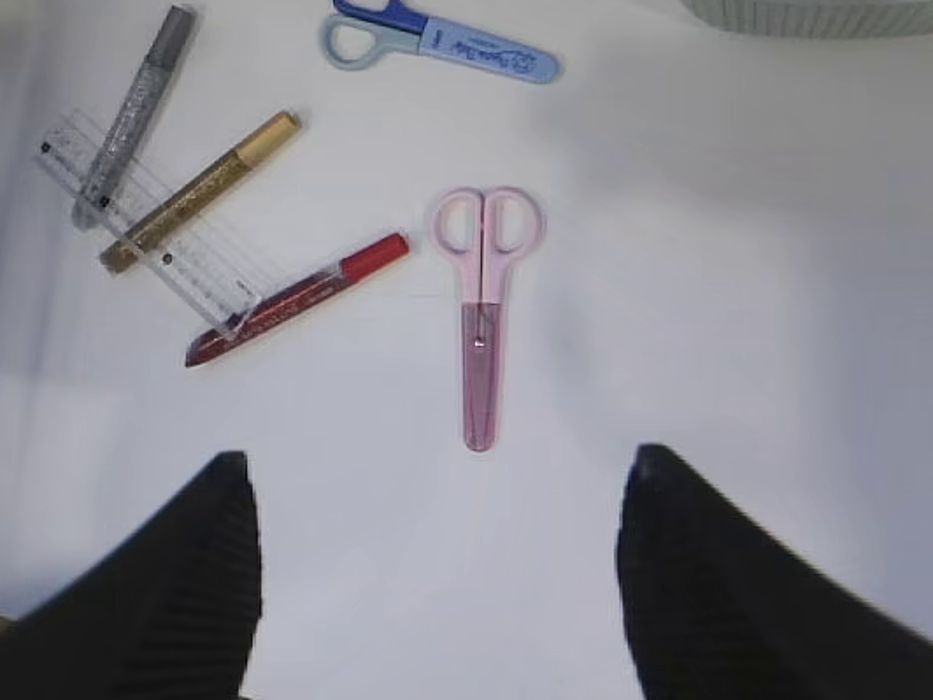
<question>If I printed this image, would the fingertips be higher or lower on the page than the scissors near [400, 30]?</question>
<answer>Lower</answer>
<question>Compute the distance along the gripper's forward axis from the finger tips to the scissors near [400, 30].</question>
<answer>About 0.344 m</answer>
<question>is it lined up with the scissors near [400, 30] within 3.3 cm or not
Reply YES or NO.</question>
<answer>YES</answer>
